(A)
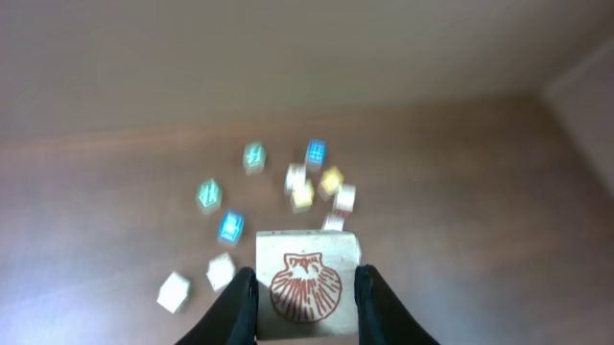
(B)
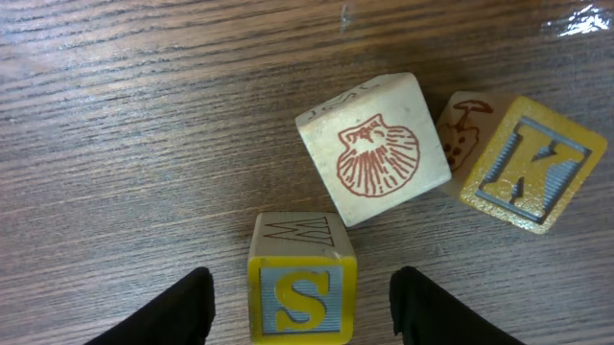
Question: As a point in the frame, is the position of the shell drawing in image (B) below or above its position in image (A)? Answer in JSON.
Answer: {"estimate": "above"}

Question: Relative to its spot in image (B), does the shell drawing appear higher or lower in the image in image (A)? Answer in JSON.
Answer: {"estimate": "lower"}

